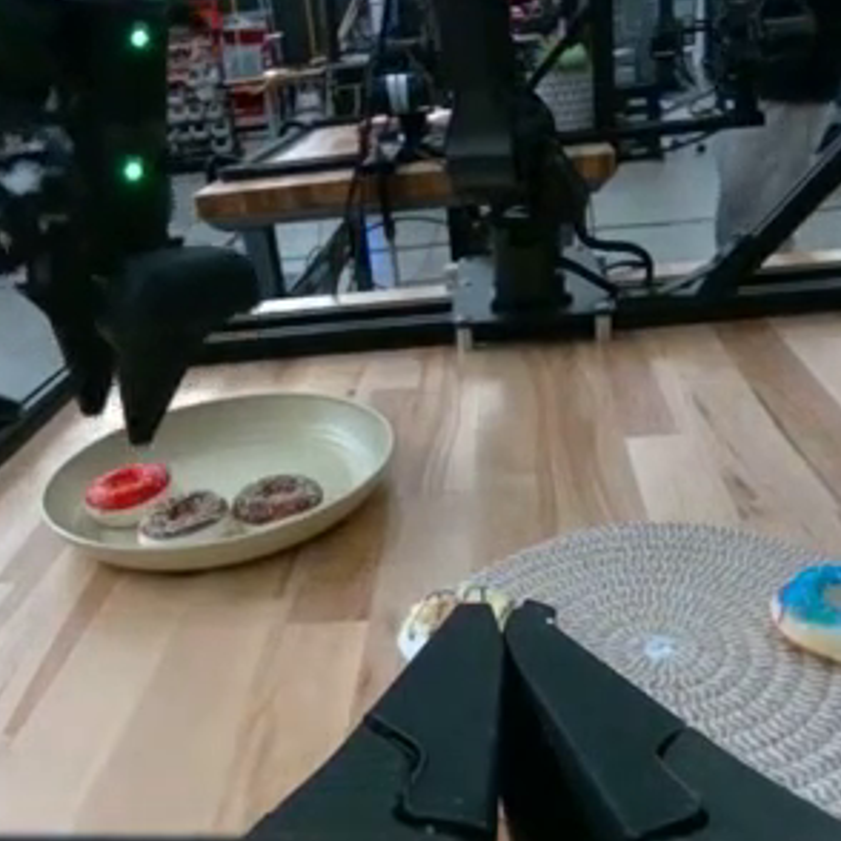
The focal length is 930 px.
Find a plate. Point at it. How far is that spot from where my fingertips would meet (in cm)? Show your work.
Where the fingertips would meet: at (510, 656), depth ≈ 11.0 cm
Plate: at (230, 441), depth ≈ 61.1 cm
Ahead = object depth - fingertip depth = 61.1 - 11.0 = 50.1 cm
Right of the fingertips ≈ -13.8 cm
Down from the fingertips ≈ -5.3 cm
Distance = √(ahead² + right² + down²) = √(50.1² + (-13.8)² + (-5.3)²) = 52.2 cm
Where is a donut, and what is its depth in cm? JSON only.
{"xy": [839, 605], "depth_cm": 35.2}
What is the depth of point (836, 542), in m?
0.440
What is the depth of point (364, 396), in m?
0.682
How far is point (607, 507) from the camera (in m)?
0.492
